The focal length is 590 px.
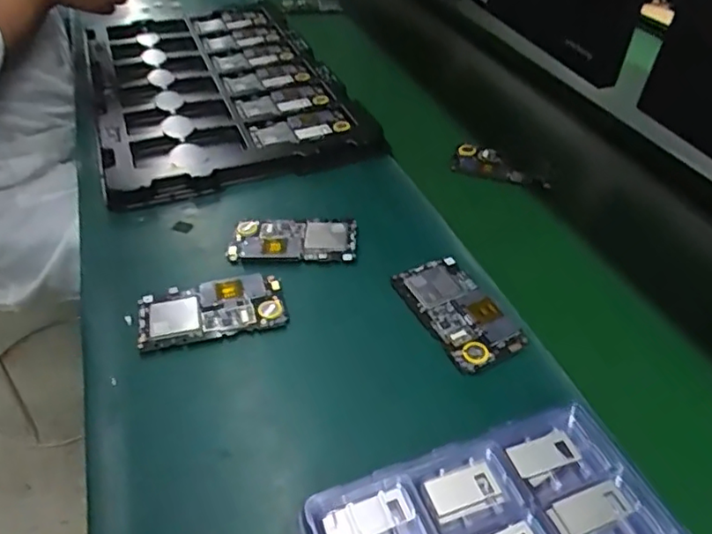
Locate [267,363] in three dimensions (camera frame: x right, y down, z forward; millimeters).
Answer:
(-72, 78, 483)

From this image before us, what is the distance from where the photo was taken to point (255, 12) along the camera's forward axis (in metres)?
1.061

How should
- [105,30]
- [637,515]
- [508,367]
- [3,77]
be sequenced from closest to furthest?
[637,515]
[508,367]
[3,77]
[105,30]

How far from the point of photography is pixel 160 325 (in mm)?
505

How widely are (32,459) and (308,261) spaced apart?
1.008m

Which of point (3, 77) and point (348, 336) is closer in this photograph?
point (348, 336)

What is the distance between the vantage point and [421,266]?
563 mm

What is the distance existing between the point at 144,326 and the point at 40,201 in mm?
476

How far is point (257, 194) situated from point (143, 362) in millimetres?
248

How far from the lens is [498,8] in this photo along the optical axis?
100.0 centimetres

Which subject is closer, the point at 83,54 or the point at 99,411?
the point at 99,411

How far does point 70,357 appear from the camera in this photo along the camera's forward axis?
4.287ft

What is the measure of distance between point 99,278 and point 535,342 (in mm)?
397

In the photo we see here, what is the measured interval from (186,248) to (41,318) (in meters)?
1.050

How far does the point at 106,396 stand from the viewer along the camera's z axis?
1.516ft

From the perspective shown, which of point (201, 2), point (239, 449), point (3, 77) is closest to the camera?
point (239, 449)

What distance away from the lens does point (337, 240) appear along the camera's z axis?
0.595 metres

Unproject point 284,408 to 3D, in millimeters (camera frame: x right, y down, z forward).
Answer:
(-55, 108, 451)

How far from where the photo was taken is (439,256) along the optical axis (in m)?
0.573

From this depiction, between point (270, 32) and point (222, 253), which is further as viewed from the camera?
point (270, 32)

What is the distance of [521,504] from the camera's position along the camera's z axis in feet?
1.194

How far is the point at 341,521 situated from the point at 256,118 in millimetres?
559

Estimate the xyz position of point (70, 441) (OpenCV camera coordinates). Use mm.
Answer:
(-610, 371, 1267)
